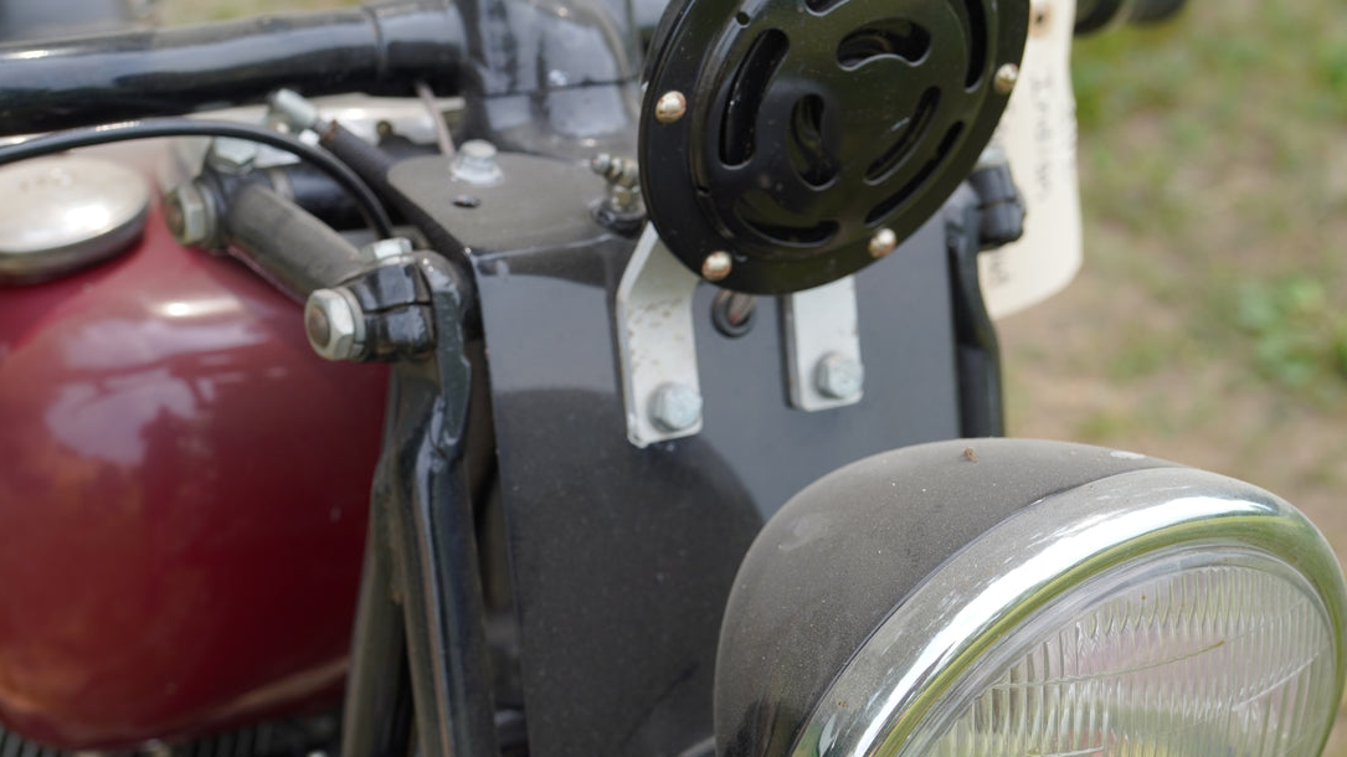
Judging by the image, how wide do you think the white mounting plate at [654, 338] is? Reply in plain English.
The span of the white mounting plate at [654, 338] from edge to edge is 2.4 cm.
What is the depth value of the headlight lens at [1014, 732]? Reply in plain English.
From the viewpoint of this photo, the headlight lens at [1014, 732] is 69.7 cm away.
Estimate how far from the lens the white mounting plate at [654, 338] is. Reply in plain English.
The white mounting plate at [654, 338] sits 82.0 cm from the camera.
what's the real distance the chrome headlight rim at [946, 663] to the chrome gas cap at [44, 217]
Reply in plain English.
The vector from the chrome headlight rim at [946, 663] to the chrome gas cap at [44, 217] has a length of 42.5 cm.
